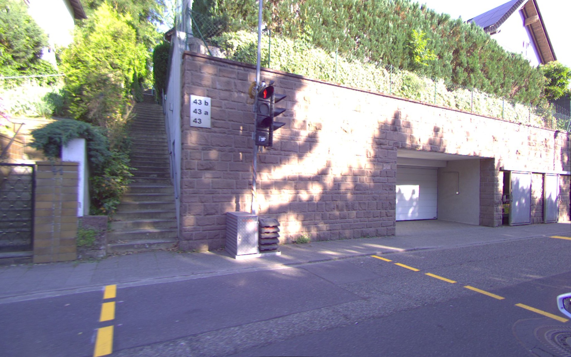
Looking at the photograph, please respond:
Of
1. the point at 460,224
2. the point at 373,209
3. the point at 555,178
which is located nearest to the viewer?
the point at 373,209

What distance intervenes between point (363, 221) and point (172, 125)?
5.73m

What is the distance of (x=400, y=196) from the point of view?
12101 millimetres

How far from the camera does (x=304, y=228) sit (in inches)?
281

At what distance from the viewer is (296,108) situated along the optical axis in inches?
277

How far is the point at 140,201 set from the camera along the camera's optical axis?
6.88 meters

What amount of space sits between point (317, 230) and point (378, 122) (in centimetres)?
342

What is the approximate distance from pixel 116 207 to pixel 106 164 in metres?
1.19

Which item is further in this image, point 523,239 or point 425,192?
point 425,192

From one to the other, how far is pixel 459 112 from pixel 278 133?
6941 mm

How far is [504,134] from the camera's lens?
1122 centimetres

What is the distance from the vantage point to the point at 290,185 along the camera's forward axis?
687 cm

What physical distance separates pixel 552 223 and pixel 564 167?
3777 millimetres

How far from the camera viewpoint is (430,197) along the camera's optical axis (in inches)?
508

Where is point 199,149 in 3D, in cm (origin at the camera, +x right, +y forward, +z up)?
(-179, 596, 61)

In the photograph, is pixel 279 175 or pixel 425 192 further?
pixel 425 192

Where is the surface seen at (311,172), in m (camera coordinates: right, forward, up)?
(0.59, 7.23, 0.19)

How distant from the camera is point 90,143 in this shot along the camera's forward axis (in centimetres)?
549

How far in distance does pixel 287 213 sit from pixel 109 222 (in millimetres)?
3727

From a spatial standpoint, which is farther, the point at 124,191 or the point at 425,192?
the point at 425,192

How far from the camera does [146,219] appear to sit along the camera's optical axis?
6.39 meters

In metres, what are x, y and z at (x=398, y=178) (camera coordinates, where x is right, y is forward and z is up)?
(4.56, 12.06, 0.09)

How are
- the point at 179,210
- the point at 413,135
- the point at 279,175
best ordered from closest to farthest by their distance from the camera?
the point at 179,210 → the point at 279,175 → the point at 413,135
